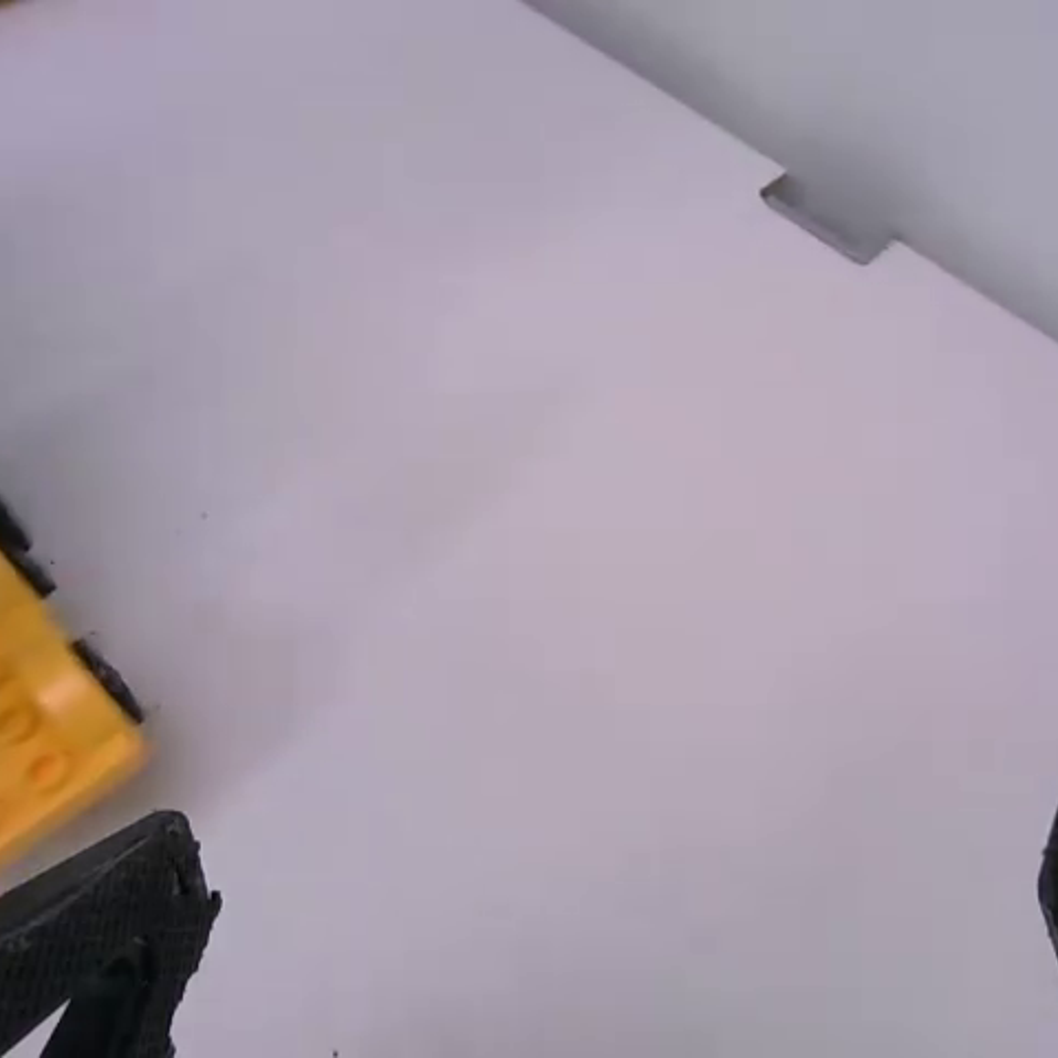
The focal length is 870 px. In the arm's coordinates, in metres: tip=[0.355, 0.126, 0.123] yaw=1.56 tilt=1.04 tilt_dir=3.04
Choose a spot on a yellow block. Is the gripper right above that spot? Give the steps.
Yellow block: at (20, 739)
Spot straight below the gripper: (540, 999)
Offset right in the image ≈ -0.139 m
Offset up in the image ≈ 0.057 m
Image right, in the arm's axes = (cos(yaw), sin(yaw)) = (cos(1.56), sin(1.56)) = (0.011, 1.000)
Image up, in the arm's axes = (-sin(yaw), cos(yaw)) = (-1.000, 0.011)
Move = offset right × image right + offset up × image up = -0.139 × (0.011, 1.000) + 0.057 × (-1.000, 0.011) = (-0.059, -0.138) m
Goal = tip + move = (0.355, 0.126) + (-0.059, -0.138) = (0.296, -0.012) m
Length of the move = √((-0.059)² + (-0.138)²) = 0.150 m
Lined up (within 0.02 m)? 0.150 ≥ 0.02, so no
